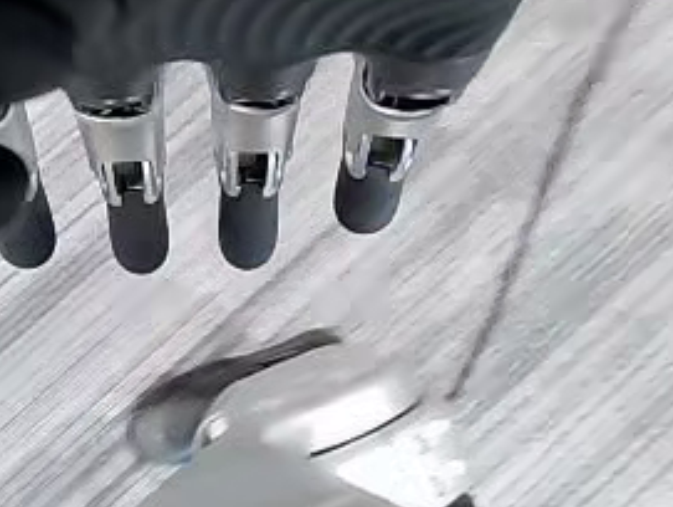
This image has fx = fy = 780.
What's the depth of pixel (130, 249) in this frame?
7.9 in
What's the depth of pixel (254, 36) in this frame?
3.8 in
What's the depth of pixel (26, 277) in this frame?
22.9 in
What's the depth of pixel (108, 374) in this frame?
23.7 in
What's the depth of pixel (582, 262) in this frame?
26.1 in
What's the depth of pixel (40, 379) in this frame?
23.5 in
